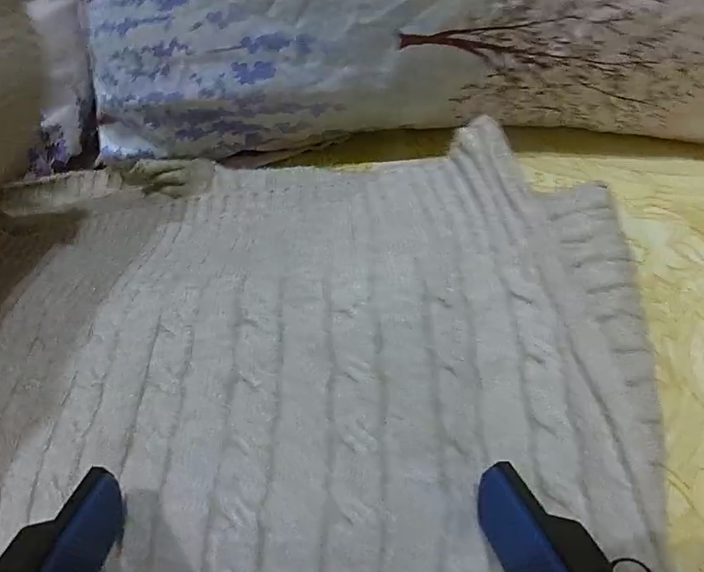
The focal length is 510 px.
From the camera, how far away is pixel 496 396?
0.390 feet

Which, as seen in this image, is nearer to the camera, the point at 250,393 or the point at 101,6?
the point at 250,393

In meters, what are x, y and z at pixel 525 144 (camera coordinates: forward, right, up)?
(0.215, 0.079, 0.065)

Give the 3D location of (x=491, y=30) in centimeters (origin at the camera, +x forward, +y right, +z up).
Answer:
(16.9, 5.4, 9.7)

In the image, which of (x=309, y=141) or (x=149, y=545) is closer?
(x=149, y=545)

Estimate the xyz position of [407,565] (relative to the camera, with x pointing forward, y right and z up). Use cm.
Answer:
(9.5, 1.3, -5.8)

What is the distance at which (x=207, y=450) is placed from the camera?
0.115m

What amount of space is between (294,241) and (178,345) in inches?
2.07

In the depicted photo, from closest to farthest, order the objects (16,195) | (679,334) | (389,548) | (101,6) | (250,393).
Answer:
(389,548), (250,393), (679,334), (101,6), (16,195)

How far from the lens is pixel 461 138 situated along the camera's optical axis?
172 mm

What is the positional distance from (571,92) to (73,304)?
0.210 meters

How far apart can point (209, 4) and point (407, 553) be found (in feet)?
0.626

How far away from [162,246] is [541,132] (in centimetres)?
17.5

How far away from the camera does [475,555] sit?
0.312 ft

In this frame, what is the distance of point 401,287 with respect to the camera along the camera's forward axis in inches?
5.65

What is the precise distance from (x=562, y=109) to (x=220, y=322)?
166 mm

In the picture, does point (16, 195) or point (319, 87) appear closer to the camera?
point (319, 87)

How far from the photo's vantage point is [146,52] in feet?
0.587

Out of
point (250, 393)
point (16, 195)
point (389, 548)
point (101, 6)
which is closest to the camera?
point (389, 548)

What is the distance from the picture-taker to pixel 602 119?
198mm

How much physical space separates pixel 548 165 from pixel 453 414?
0.137 metres

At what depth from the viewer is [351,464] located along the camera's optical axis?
4.32 inches

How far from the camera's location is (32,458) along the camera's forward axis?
11.4 cm
